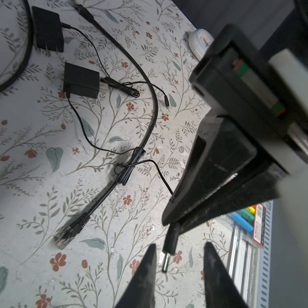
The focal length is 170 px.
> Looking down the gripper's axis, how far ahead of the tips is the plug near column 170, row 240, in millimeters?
The remaining forward travel before the fingers are even with the plug near column 170, row 240 is 11 millimeters.
